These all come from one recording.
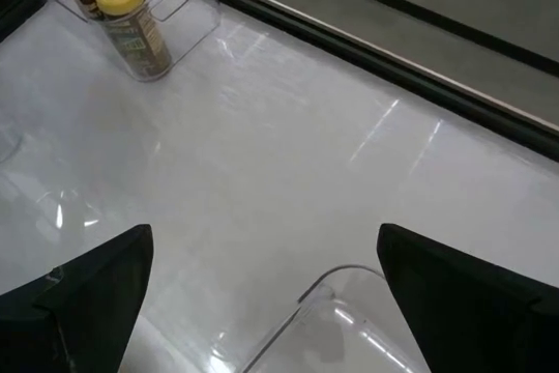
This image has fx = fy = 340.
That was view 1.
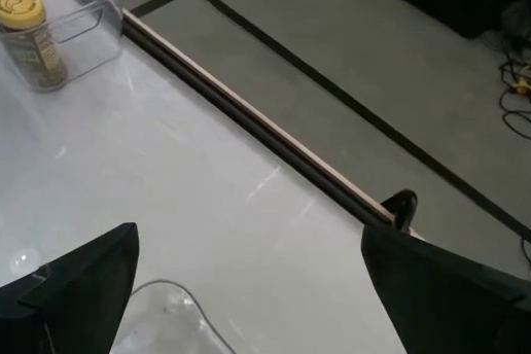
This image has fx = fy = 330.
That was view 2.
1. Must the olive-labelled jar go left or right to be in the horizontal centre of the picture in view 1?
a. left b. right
b.
